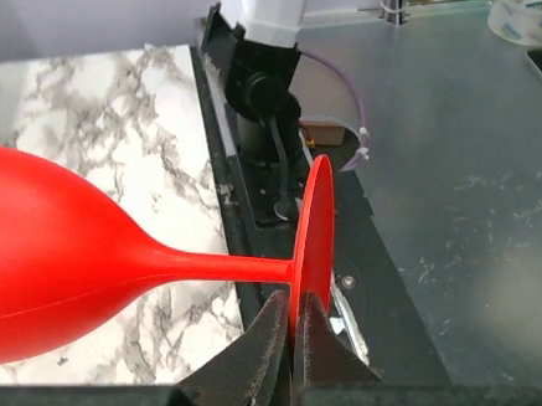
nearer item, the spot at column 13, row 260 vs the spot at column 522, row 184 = The spot at column 13, row 260.
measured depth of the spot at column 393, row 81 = 0.635 m.
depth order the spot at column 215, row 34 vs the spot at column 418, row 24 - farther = The spot at column 418, row 24.
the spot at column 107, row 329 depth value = 0.398 m.
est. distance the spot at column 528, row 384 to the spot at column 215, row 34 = 0.387 m.
